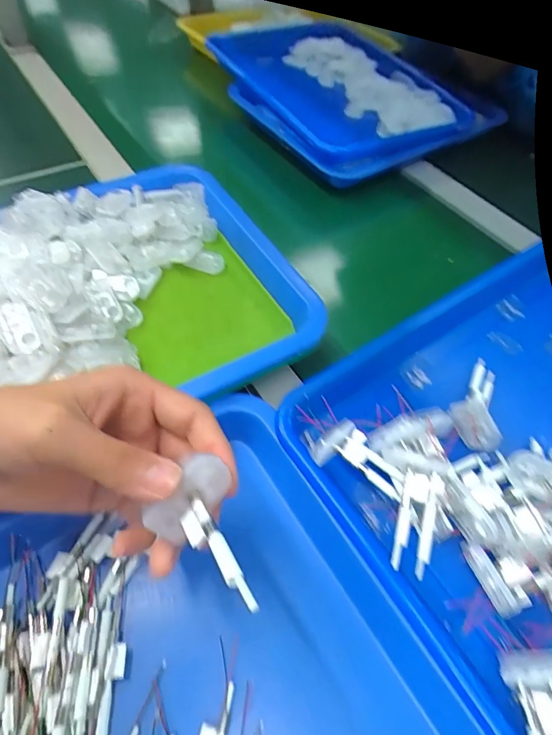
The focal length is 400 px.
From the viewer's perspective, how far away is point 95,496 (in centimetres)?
19.7

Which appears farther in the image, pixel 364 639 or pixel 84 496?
pixel 364 639

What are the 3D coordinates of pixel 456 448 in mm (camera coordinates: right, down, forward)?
(123, 55, 275)

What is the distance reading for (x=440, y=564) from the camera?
0.237m

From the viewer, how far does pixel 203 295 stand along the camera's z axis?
35.1 centimetres

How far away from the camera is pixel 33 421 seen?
0.152 metres

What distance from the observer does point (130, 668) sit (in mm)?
217

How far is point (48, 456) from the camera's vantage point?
15.2 centimetres

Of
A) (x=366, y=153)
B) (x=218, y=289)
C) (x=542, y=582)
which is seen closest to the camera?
(x=542, y=582)

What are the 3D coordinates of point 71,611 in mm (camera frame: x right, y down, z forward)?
(-115, 138, 227)

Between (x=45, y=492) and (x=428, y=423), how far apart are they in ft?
0.724

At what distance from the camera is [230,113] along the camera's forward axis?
68.9 centimetres

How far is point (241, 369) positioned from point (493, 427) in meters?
0.174

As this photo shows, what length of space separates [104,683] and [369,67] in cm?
75.3

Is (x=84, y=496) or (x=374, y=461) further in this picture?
(x=374, y=461)

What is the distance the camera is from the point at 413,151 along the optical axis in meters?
0.516

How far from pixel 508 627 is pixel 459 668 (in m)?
0.035

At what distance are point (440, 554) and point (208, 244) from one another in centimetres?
31.4

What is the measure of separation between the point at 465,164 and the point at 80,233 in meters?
0.516

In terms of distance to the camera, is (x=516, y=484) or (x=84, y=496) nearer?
(x=84, y=496)

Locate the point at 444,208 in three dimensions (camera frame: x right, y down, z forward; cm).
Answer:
(24.1, -22.7, 57.4)

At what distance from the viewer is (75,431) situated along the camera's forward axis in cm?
15.5

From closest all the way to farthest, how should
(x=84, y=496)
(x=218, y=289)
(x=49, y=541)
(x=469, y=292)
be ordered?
(x=84, y=496)
(x=49, y=541)
(x=469, y=292)
(x=218, y=289)
